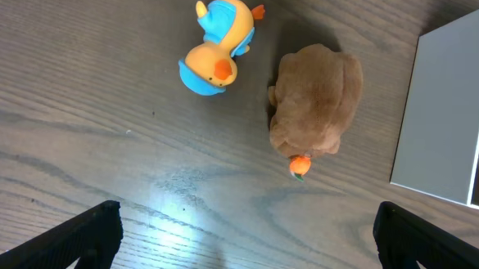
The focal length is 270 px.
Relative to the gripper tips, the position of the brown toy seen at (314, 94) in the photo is higher.
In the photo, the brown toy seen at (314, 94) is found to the right of the gripper.
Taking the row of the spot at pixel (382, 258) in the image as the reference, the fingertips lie above it.
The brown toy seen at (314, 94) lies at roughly 0.23 m from the camera.
